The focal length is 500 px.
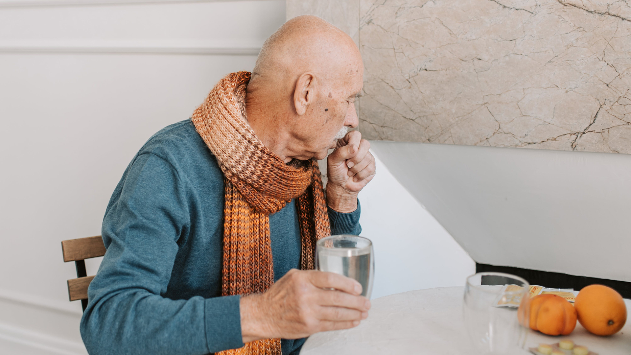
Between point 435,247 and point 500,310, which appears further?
point 435,247

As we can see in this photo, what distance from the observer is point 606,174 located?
1428 millimetres

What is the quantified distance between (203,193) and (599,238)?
1287 millimetres

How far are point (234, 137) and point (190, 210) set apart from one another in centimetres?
20

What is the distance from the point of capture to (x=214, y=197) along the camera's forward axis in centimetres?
123

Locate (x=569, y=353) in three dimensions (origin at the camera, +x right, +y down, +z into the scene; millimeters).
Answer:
(436, 303, 852)

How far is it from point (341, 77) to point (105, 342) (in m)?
0.77

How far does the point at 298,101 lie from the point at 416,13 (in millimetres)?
542

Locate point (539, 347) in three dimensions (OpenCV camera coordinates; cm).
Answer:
(40, 30, 87)

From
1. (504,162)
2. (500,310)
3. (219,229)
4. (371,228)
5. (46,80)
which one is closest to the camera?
(500,310)

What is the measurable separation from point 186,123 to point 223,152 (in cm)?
18

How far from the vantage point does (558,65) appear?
1.34 metres

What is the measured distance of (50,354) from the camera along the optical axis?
100 inches

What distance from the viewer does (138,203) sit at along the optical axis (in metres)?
1.02

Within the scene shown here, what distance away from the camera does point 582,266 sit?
1767mm

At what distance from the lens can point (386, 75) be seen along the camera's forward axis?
157cm

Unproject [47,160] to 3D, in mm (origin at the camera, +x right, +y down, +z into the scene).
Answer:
(-1265, -80, 2340)

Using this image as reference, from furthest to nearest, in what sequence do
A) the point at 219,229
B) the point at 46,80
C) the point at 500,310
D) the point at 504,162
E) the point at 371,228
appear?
the point at 46,80
the point at 371,228
the point at 504,162
the point at 219,229
the point at 500,310

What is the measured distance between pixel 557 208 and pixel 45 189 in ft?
7.28

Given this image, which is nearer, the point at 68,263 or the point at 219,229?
the point at 219,229

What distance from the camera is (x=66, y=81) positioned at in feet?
7.20

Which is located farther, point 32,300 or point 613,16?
point 32,300

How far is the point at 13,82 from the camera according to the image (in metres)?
2.31
